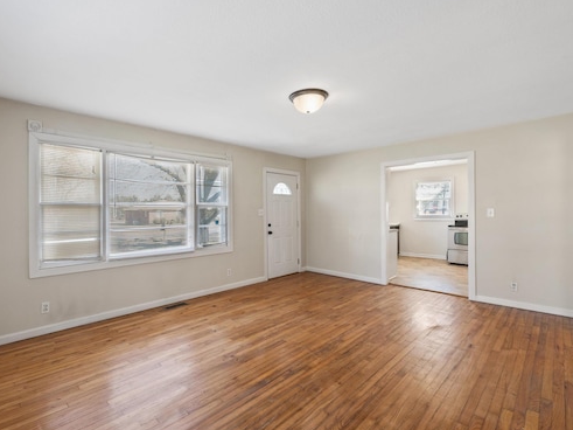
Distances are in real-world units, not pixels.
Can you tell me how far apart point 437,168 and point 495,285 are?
4659 millimetres

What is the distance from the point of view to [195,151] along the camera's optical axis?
4562mm

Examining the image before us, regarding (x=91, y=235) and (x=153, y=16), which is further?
(x=91, y=235)

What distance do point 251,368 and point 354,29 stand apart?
2700 millimetres

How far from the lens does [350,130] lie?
14.6 feet

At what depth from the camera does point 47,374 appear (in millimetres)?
2341

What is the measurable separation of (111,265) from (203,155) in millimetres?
2114

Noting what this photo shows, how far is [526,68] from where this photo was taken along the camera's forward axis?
2.70 meters

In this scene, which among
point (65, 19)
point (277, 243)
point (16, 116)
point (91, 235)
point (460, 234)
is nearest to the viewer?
point (65, 19)

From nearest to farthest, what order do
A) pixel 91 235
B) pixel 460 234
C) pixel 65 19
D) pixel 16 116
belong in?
1. pixel 65 19
2. pixel 16 116
3. pixel 91 235
4. pixel 460 234

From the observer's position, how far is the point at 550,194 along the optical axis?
4.22 metres

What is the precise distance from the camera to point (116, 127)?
3643mm

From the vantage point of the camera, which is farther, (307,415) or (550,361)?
(550,361)

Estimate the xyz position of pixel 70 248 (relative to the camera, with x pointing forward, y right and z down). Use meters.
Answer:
(3.29, -2.56, 0.39)

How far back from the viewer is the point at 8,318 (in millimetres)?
2822

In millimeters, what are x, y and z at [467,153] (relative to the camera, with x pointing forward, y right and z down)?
(4756, 2649, -920)

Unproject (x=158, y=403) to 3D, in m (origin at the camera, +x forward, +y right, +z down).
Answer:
(2.06, -0.92, 1.33)

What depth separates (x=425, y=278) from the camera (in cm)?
618

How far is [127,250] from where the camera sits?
12.5 feet

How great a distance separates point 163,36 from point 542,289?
521cm

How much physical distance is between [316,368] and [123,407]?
1530 millimetres

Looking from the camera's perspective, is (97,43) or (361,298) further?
(361,298)

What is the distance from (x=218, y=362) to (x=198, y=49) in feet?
8.50
